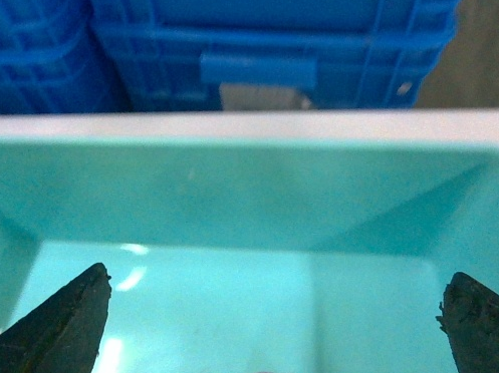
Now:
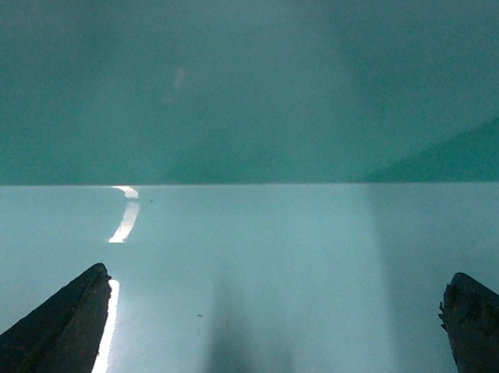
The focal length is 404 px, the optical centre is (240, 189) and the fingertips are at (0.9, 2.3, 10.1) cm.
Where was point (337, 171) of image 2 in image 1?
[290, 245]
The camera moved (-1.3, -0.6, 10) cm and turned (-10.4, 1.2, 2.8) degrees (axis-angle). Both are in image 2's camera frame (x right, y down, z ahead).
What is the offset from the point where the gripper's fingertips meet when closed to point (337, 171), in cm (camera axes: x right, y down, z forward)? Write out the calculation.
Same point in image 1: (290, 245)
Lens distortion: small
Corrected for the turn = (290, 245) rotated by (10.4, -1.2, -2.8) degrees = (282, 169)
Disparity in x = 282 − 337 = -55 px
Pixels from centre = 282 − 240 = 42 px
Depth = (focal length × move right − pixels from centre × move ahead) ÷ disparity = (404 × (-1.3) − 42 × 10) ÷ (-55) = (-525.2 − 420) ÷ (-55) = -945.2 ÷ (-55) = 17.2 cm
Right of the camera = (x − centre x) × depth ÷ focal length = (337 − 240) × 17.2 ÷ 404 = 4.1 cm
Down from the camera = (y − centre y) × depth ÷ focal length = (171 − 189) × 17.2 ÷ 404 = -0.8 cm
Offset = (right, down, depth) − fingertips = (4.1, -0.8, 17.2) − (0.9, 2.3, 10.1) = (3.2, -3.1, 7.1) cm
Is that point where the fingertips would close? no
